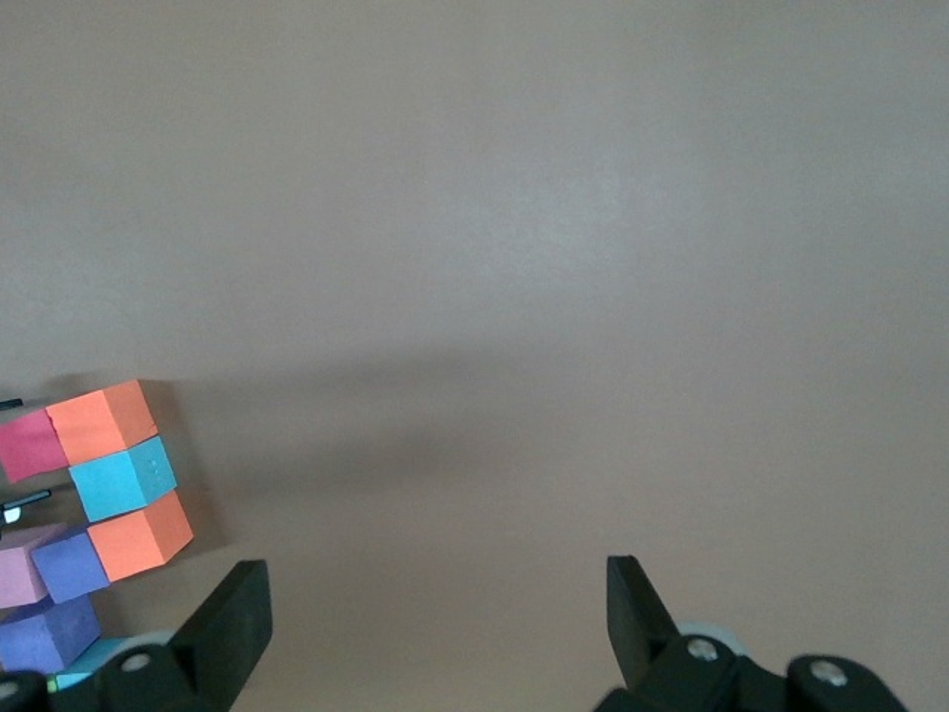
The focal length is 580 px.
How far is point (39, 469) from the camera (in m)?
0.549
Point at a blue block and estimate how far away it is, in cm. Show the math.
Pixel: (45, 637)
Opposite edges: (48, 598), (51, 672)
Span in pixels = √((51 − 48)² + (672 − 598)²) = 74 px
Actual span ≈ 7.3 cm
Depth = focal length × actual span / span in pixels = 580 × 7.3 / 74 = 57.2 cm
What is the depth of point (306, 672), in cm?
64.3
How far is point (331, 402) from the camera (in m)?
0.604
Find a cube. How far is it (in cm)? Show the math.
Pixel: (67, 562)
Opposite edges: (57, 536), (81, 595)
Span in pixels = √((81 − 57)² + (595 − 536)²) = 64 px
Actual span ≈ 6.4 cm
Depth = focal length × actual span / span in pixels = 580 × 6.4 / 64 = 58.0 cm
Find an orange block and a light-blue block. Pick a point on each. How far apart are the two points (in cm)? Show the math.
Orange block: pixel (134, 542), depth ≈ 55.6 cm
Light-blue block: pixel (120, 482), depth ≈ 55.0 cm
Gap in the image plane ≈ 6.0 cm
Depth gap = 55.6 − 55.0 = 0.6 cm
Total distance = √(gap in the image plane² + depth gap²) = √(6.0² + 0.6²) = 6.0 cm
